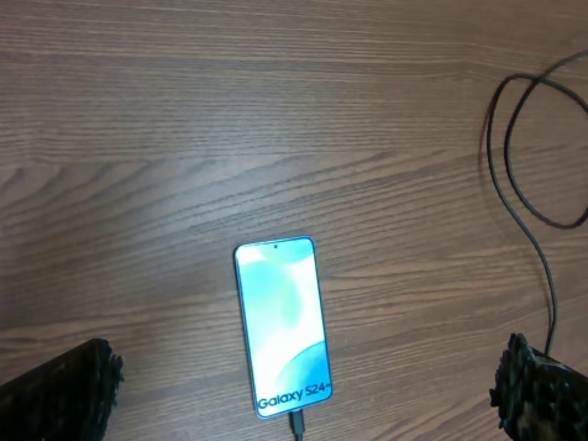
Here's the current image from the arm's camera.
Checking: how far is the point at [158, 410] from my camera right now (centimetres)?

Maybe 34.4 centimetres.

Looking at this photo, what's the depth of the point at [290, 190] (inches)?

Close to 15.2 inches.

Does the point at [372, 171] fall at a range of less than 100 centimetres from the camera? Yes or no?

Yes.

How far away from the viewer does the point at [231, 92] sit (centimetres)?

The camera is 37.2 centimetres from the point at [231, 92].

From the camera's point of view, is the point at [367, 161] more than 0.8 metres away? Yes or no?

No.

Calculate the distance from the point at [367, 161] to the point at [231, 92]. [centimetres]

Around 15.0 centimetres, point to point.

